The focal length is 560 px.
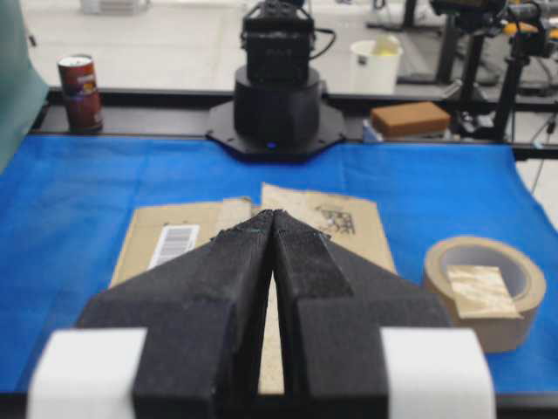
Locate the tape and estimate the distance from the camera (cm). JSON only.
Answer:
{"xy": [479, 291], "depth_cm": 48.0}

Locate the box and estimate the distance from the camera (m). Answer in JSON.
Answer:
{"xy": [175, 236], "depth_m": 0.439}

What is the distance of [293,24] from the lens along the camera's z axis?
732 millimetres

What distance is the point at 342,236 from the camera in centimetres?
43.1

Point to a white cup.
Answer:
[375, 65]

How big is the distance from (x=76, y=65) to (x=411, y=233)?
540 millimetres

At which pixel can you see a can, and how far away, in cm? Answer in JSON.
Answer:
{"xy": [81, 92], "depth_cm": 83.9}

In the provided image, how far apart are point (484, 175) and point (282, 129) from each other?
279mm

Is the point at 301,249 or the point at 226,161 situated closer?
the point at 301,249

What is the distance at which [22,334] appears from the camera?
1.597 feet

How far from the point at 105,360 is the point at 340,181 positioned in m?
0.670

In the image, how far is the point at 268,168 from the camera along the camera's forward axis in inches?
29.46

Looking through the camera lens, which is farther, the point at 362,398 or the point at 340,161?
the point at 340,161

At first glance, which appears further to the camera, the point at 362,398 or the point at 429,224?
the point at 429,224

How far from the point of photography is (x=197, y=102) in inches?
37.12

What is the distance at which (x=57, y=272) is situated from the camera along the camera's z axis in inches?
22.15

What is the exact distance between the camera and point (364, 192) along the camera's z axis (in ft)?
2.314

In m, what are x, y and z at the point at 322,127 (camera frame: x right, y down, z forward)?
(0.077, -0.114, 0.814)

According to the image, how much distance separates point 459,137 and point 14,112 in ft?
2.186

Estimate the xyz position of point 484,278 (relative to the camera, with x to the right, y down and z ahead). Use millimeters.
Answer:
(192, 65, 495)

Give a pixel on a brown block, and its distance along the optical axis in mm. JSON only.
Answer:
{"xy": [410, 118], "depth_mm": 831}

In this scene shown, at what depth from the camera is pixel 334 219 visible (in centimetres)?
44.9
